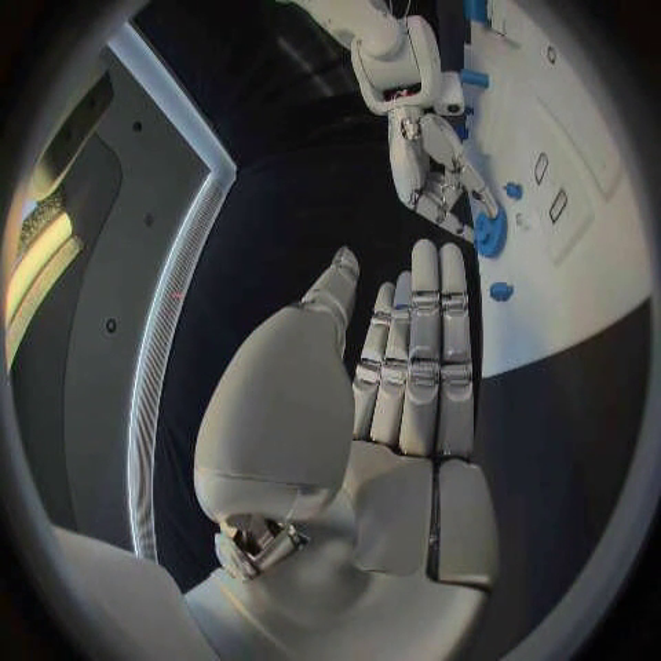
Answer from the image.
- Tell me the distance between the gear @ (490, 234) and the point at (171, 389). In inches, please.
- 66.1 in
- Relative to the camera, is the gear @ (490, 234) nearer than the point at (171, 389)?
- Yep
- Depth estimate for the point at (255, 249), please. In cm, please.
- 104.7 cm
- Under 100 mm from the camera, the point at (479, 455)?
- Nope
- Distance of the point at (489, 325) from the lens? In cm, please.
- 20.8 cm
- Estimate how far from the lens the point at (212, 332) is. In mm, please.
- 1011 mm
